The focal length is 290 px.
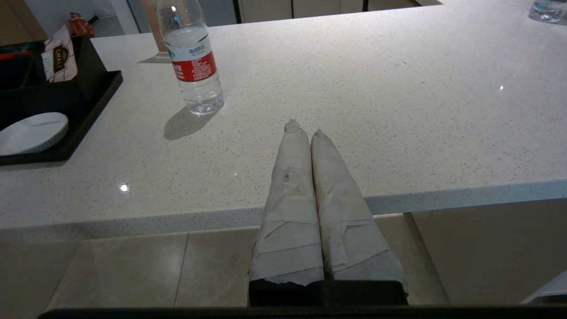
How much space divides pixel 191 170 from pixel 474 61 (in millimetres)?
536

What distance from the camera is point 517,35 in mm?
585

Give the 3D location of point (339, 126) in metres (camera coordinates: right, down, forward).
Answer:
(0.078, -0.052, 0.422)

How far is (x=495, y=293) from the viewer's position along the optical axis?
0.77 m

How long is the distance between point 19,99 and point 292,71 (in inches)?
17.95

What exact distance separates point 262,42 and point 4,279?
117.5 centimetres

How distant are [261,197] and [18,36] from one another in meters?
2.49

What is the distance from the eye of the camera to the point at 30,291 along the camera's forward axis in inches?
41.11

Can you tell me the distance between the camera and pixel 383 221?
50.60 inches

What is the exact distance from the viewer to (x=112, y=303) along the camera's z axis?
1.13 m

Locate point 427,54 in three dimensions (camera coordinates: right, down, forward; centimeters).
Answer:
(27.5, -20.8, 55.4)

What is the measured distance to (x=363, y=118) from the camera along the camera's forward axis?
1.410 ft

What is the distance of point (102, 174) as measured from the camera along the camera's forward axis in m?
0.39

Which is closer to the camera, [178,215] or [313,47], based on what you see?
[178,215]

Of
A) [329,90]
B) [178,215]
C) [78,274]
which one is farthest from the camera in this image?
[78,274]

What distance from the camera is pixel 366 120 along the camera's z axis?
1.396ft

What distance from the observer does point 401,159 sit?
0.37m

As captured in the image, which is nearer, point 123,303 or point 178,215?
point 178,215

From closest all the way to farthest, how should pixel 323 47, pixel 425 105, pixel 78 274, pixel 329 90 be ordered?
pixel 425 105 → pixel 329 90 → pixel 323 47 → pixel 78 274

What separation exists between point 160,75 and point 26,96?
218mm

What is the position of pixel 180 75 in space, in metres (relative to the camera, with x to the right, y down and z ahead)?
(-0.159, -0.128, 0.422)

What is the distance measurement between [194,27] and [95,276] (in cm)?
127.9

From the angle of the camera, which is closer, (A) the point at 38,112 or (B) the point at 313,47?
(A) the point at 38,112
